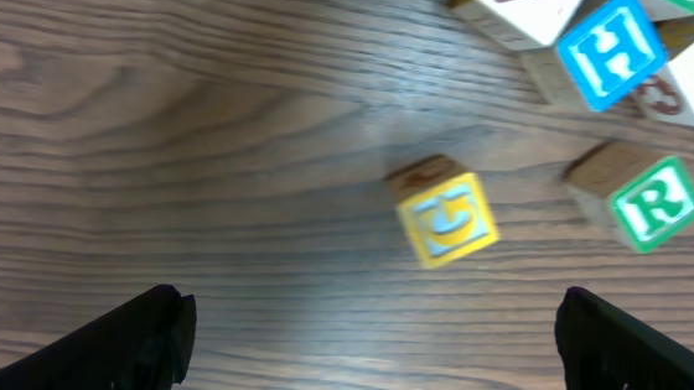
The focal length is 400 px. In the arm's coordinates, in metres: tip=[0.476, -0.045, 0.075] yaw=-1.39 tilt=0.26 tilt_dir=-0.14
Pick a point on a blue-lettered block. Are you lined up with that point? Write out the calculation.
Blue-lettered block: pixel (609, 53)
Where the gripper would land: (343, 206)
Gap right in the picture ≈ 0.090 m
Gap up in the picture ≈ 0.063 m
Picture right, in the arm's axes = (cos(yaw), sin(yaw)) = (cos(-1.39), sin(-1.39)) = (0.180, -0.984)
Picture up, in the arm's axes = (-sin(yaw), cos(yaw)) = (0.984, 0.180)
Move = gap right × picture right + gap up × picture up = 0.090 × (0.180, -0.984) + 0.063 × (0.984, 0.180) = (0.078, -0.077) m
Goal = tip + move = (0.476, -0.045) + (0.078, -0.077) = (0.554, -0.122) m
Length of the move = √(0.078² + (-0.077)²) = 0.110 m
Lined up (within 0.02 m)? 0.110 ≥ 0.02, so no
